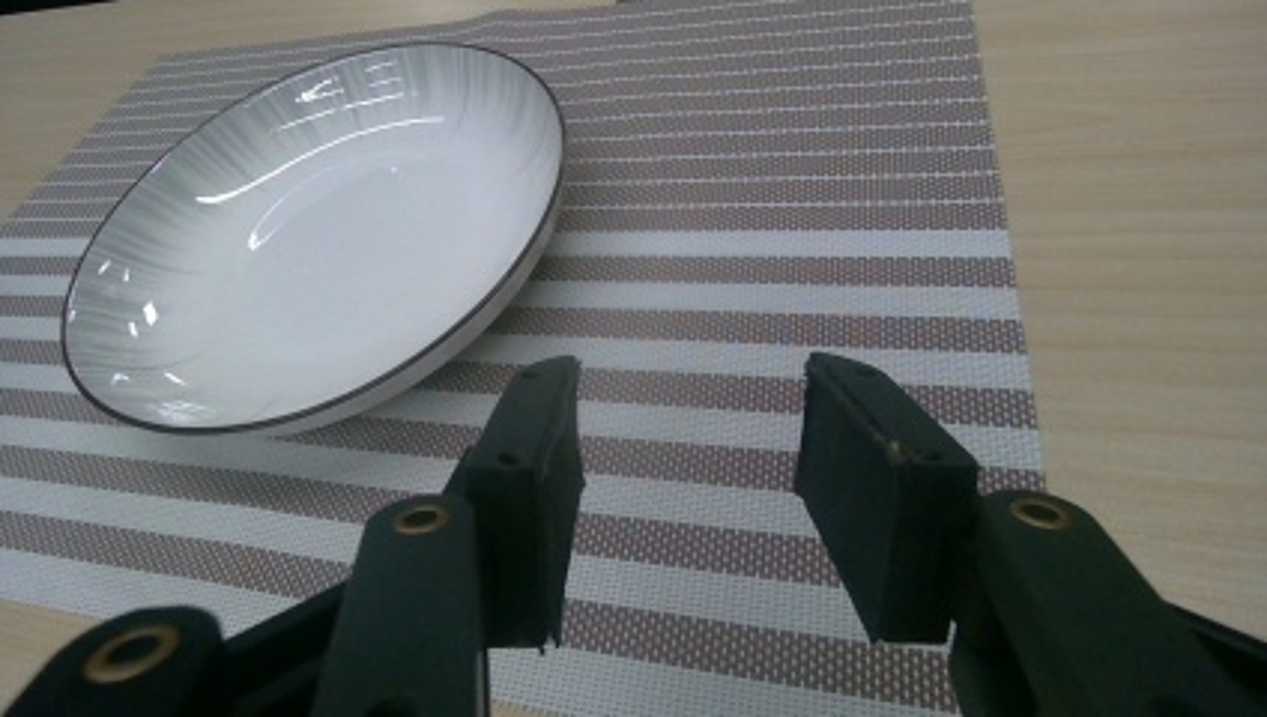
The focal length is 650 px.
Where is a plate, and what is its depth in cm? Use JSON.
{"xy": [315, 252], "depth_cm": 26.0}
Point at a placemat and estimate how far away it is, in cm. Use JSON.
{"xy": [784, 231], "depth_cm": 21.7}
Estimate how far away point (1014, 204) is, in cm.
20.4
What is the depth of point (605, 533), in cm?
17.3
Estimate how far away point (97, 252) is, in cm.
23.6
